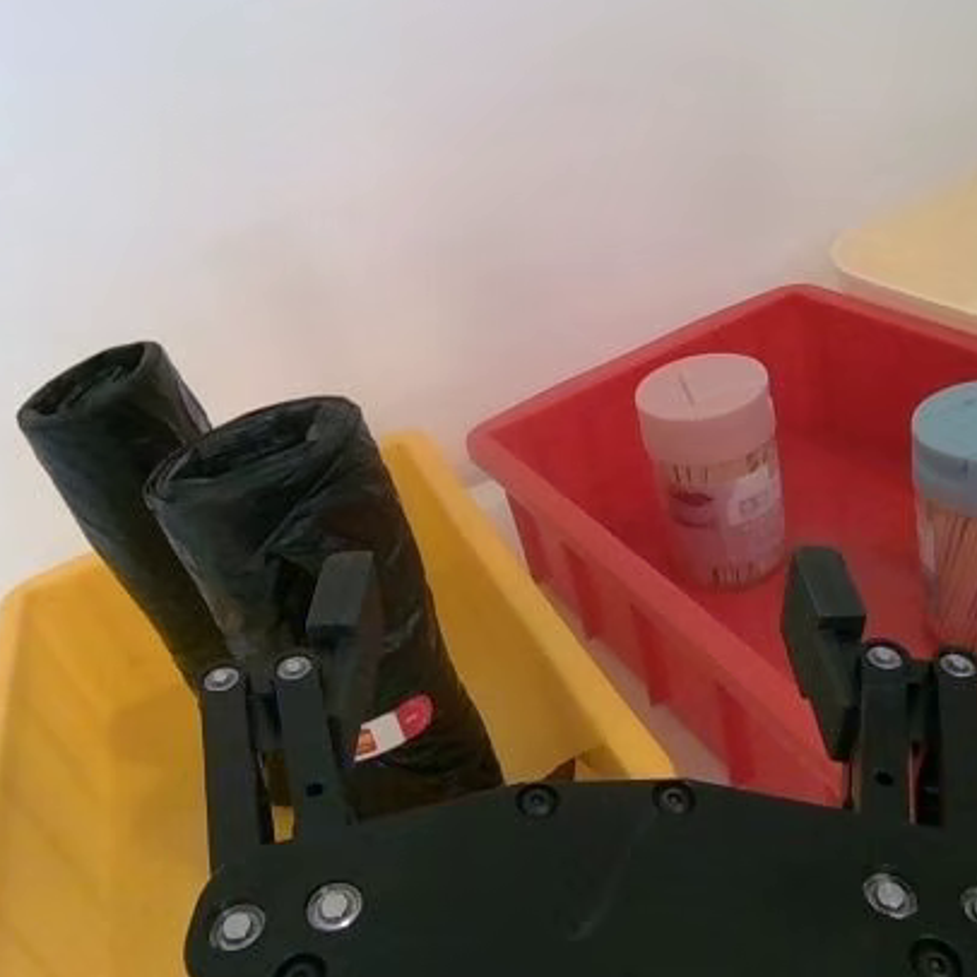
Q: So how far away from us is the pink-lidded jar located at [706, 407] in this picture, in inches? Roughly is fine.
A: It's roughly 14 inches from the lens.
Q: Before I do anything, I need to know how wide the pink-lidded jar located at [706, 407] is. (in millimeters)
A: I'd put it at 47 millimeters.
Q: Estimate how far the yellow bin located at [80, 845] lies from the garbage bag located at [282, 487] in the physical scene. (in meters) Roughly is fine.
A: They're about 0.21 meters apart.
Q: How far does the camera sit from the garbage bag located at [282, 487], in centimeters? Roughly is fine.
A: About 19 centimeters from the camera.
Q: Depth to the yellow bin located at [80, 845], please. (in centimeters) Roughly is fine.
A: About 33 centimeters.
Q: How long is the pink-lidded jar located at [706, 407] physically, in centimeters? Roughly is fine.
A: Approximately 9 centimeters.
